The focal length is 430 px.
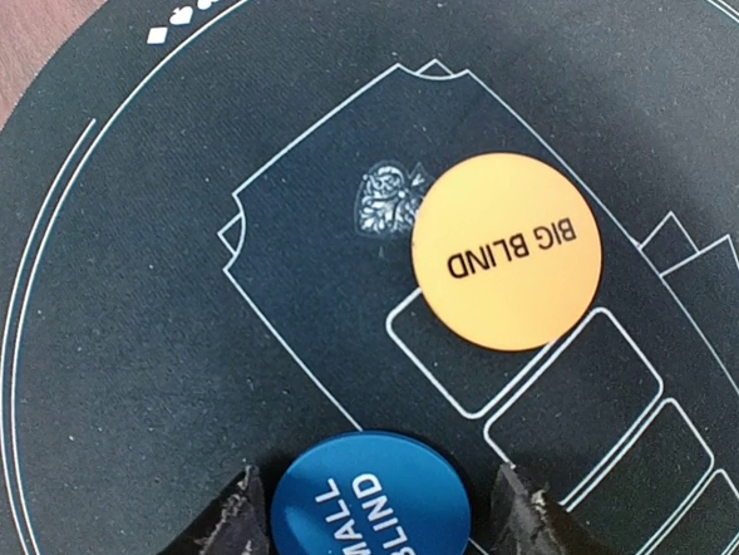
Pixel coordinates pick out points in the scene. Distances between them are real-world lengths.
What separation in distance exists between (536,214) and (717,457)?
9.7 cm

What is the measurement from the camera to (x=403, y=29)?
11.1 centimetres

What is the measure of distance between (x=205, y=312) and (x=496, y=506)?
85 millimetres

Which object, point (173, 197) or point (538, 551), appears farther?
point (173, 197)

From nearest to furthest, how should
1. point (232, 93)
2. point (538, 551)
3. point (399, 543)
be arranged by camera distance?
point (538, 551) → point (399, 543) → point (232, 93)

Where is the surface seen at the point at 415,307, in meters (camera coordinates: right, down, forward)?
(0.011, 0.007, 0.101)

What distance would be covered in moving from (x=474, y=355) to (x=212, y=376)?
0.212 ft

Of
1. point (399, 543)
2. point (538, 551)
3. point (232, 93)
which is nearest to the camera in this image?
point (538, 551)

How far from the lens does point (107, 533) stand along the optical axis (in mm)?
94

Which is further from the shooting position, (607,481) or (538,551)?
(607,481)

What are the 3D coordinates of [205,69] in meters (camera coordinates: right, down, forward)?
(-0.050, -0.062, 0.111)

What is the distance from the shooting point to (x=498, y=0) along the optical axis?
11.2cm

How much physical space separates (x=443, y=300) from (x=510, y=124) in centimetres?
5.2

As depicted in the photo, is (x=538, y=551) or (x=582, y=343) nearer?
(x=538, y=551)

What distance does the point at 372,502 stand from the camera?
9.1cm

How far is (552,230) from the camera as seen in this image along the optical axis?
98 mm

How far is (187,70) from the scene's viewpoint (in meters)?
0.111

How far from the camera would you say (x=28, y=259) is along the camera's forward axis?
105mm

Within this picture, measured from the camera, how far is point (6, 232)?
4.19 inches

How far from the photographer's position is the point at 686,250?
3.96 inches

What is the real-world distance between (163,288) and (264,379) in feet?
0.118

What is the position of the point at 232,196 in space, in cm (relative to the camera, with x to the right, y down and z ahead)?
(-3.6, -2.1, 10.5)
